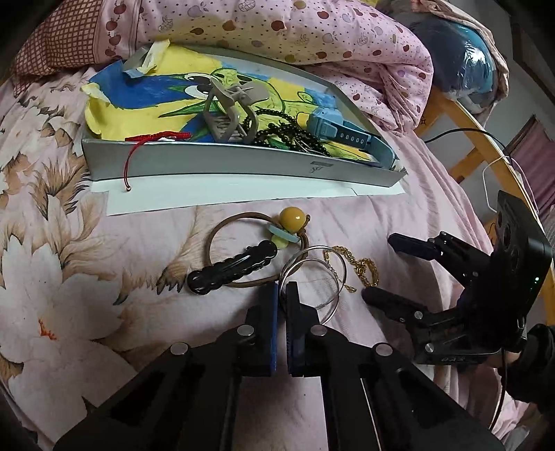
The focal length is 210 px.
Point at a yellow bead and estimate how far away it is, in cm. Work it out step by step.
Location: (291, 217)
Edges: (283, 209), (301, 227)
Size in pixels = sqrt((301 - 283)**2 + (227 - 209)**2) = 25 px
Actual size ~ 1.6 cm
Distance from the camera = focal length * actual size / size in pixels = 210 * 1.6 / 25 = 13.4 cm
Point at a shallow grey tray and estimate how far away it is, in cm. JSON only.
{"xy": [155, 159], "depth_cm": 11.4}
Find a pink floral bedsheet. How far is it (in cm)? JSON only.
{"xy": [108, 329], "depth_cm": 7.1}
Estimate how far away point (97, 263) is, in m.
0.08
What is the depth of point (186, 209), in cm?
12.6
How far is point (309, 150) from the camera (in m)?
0.20
